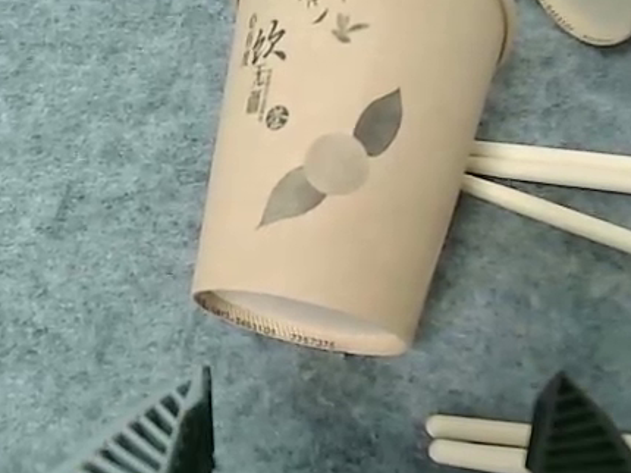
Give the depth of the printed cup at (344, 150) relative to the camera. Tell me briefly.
12.9cm or so.
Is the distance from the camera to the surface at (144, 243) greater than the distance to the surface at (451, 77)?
Yes
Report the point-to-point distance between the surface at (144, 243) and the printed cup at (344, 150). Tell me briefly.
Roughly 7.0cm in a straight line.
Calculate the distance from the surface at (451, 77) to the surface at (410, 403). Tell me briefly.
They're about 7.3cm apart.
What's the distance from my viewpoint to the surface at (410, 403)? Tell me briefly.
Its depth is about 15.5cm.
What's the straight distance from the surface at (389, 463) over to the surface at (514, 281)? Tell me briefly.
Looks like 5.3cm.
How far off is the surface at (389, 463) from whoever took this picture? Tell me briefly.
About 15.0cm from the camera.
